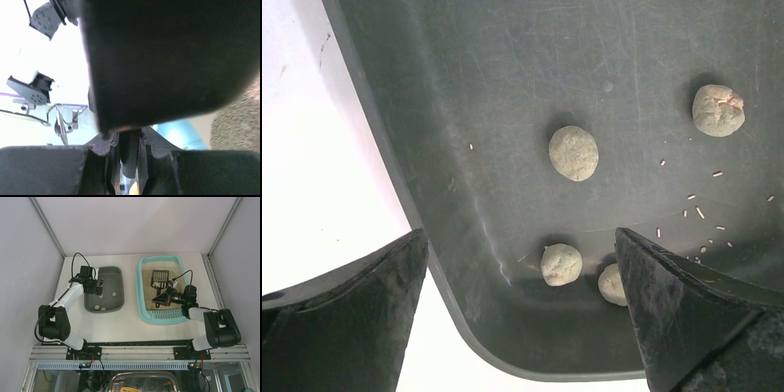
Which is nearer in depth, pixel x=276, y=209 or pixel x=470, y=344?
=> pixel x=470, y=344
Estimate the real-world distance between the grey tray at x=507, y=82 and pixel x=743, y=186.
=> approx. 17.6 centimeters
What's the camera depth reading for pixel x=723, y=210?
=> approx. 22.3 centimeters
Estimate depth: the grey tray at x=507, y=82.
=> approx. 20.9 centimeters
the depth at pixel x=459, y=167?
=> approx. 22.6 centimeters
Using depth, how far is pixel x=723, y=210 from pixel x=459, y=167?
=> approx. 19.0 centimeters
